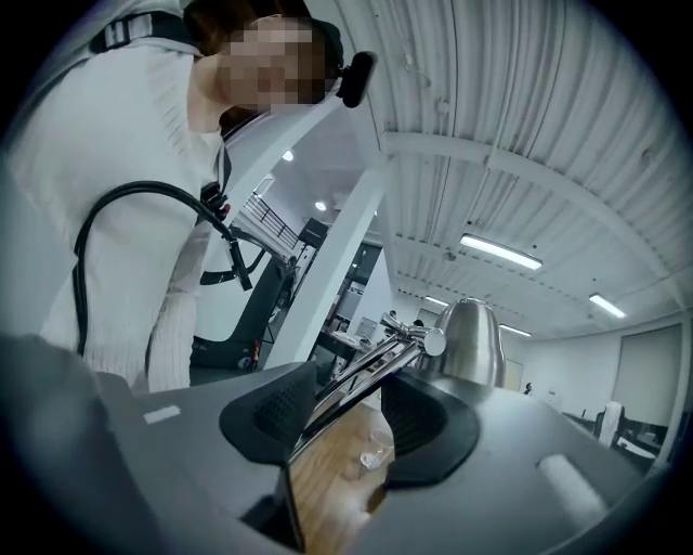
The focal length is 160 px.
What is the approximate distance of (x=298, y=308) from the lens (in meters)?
1.206

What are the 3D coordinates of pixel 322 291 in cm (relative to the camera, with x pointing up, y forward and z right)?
(-8.1, 121.4, -19.2)

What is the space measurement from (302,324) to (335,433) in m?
0.793

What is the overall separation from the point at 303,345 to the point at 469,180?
86.90 inches

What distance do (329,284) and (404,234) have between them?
2066mm

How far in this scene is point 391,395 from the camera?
0.073m

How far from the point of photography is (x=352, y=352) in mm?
1507

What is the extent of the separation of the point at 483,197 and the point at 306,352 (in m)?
2.359

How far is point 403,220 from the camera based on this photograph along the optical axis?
2.434 meters

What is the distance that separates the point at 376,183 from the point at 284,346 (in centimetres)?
166.2

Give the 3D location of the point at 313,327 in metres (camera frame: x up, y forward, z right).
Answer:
(-0.365, 1.213, -0.263)

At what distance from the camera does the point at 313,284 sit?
1245 mm

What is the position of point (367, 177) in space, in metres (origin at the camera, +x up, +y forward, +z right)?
(1.064, 1.523, 0.204)

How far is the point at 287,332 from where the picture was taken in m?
1.156

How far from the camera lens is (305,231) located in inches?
72.52

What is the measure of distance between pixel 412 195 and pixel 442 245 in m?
1.074

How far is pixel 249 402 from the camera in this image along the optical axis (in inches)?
1.87

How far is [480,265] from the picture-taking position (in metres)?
2.317
